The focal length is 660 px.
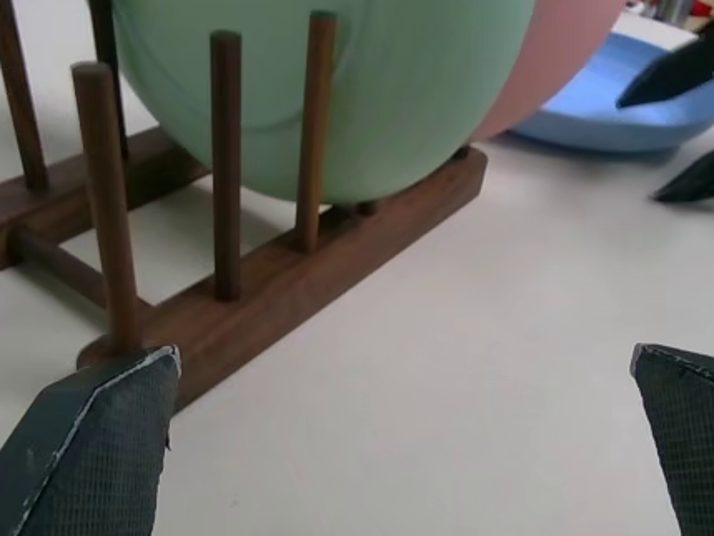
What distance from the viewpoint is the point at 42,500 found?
60 millimetres

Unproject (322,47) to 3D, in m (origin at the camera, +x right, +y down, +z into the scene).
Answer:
(-0.010, -0.061, 0.186)

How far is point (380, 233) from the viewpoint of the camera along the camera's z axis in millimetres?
250

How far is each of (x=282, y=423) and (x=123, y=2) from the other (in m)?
0.164

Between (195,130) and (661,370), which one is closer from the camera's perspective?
(661,370)

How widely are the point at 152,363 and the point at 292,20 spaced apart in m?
0.138

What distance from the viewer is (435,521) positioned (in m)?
0.162

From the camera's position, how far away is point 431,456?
17.9 centimetres

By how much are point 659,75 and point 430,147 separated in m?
0.228

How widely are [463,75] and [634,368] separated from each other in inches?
4.24

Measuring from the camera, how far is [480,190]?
0.313 metres

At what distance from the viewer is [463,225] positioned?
0.289m

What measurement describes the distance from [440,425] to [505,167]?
7.47 inches

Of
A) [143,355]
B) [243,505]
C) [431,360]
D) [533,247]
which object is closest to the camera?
[143,355]

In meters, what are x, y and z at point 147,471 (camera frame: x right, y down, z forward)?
(-0.029, 0.028, 0.088)

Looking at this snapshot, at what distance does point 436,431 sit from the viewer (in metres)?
0.188

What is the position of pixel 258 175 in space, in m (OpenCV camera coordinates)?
(-0.035, -0.033, 0.236)

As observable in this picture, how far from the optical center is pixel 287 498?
16.3cm

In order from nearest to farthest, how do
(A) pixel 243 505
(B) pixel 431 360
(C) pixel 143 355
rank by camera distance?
(C) pixel 143 355 < (A) pixel 243 505 < (B) pixel 431 360

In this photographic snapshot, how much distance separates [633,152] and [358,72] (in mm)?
230

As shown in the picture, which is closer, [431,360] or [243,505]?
[243,505]

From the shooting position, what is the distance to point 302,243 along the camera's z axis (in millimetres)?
225

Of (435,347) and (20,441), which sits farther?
(435,347)
